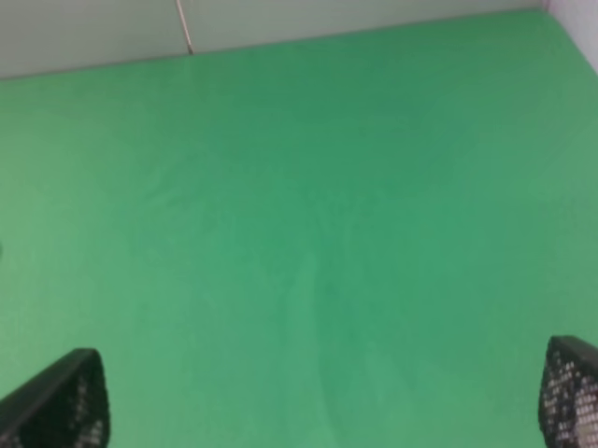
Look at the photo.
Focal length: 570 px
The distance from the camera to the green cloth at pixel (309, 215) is 0.48 m.
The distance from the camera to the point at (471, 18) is 0.66 m.
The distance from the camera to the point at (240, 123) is 0.56 m.
